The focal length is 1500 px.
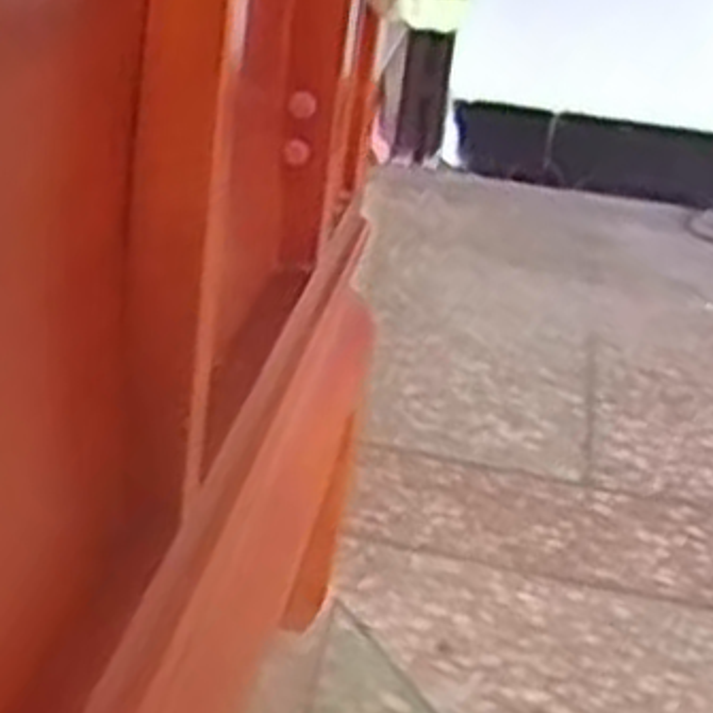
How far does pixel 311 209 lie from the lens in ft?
3.150

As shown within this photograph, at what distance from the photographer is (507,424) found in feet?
5.290

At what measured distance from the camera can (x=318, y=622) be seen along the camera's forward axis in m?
1.247

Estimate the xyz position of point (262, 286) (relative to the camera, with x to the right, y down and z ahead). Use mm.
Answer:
(-61, -46, 973)

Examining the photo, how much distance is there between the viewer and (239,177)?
0.933 meters

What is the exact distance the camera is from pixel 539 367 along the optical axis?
1.724 m

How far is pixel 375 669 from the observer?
1.225 meters

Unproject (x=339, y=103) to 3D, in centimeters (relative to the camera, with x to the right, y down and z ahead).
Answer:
(-1.1, -16.2, 95.2)

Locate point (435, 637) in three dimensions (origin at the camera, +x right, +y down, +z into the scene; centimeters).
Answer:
(6.4, 23.3, 128.7)

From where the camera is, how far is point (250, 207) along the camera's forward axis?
0.944m

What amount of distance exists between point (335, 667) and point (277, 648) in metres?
0.050

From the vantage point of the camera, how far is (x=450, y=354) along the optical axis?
67.85 inches

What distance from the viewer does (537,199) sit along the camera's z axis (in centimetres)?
221.1
